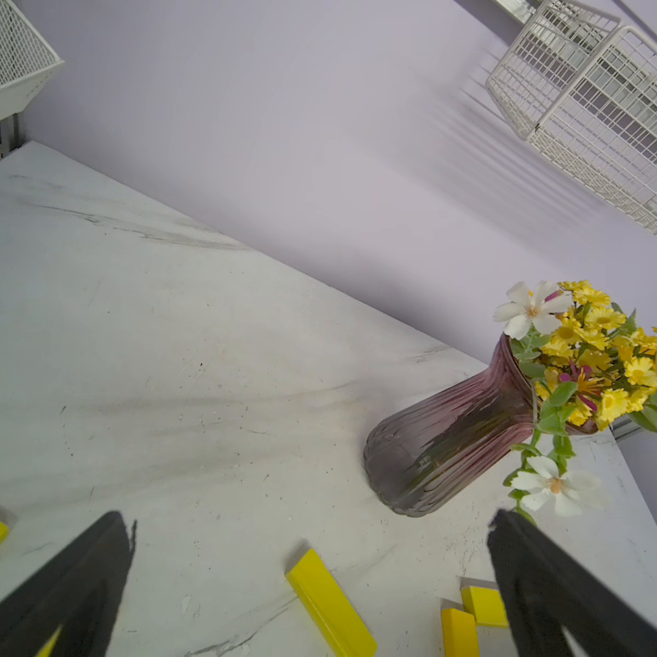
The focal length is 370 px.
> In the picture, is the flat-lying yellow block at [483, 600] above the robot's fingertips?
no
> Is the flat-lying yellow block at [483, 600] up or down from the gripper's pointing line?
down
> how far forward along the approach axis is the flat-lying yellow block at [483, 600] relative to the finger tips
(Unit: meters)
0.166
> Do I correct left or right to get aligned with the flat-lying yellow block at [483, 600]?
right
